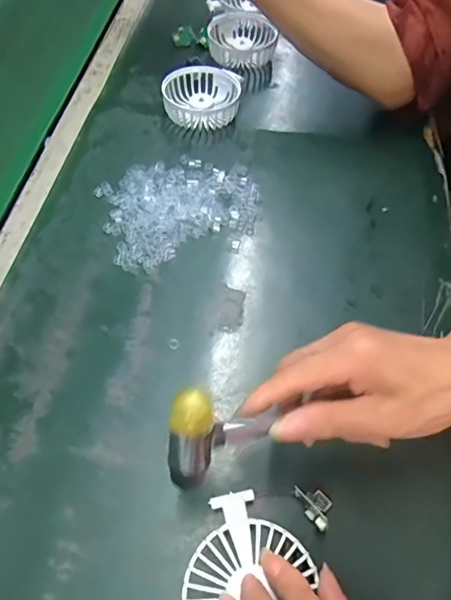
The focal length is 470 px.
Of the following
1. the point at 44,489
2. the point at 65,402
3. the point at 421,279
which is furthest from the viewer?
the point at 421,279

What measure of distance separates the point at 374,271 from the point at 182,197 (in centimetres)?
20.1

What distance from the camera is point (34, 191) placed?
48.4 cm

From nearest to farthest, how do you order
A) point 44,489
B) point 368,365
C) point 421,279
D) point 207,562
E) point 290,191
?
1. point 368,365
2. point 207,562
3. point 44,489
4. point 421,279
5. point 290,191

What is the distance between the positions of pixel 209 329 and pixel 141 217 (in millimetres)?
139

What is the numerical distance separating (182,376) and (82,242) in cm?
17.1

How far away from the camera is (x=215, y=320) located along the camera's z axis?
41.2cm

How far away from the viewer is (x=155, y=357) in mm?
388

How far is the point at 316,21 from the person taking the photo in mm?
463

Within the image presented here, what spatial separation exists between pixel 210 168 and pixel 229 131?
0.240 feet

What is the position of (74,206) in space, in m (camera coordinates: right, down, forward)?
(-0.154, -0.095, 0.474)

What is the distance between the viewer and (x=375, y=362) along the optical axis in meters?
0.25

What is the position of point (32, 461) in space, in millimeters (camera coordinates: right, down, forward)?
(-143, 120, 344)

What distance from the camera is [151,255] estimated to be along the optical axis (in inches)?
17.40

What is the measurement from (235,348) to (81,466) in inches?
5.92

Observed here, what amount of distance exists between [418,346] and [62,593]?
0.904 ft

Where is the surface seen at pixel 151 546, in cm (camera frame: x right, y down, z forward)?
(-5.1, 16.8, 31.8)

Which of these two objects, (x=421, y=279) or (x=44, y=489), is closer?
(x=44, y=489)

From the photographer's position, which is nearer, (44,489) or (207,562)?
(207,562)

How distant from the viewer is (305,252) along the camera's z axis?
450mm

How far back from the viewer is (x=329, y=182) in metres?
0.49

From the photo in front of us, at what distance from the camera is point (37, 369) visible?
38.3cm
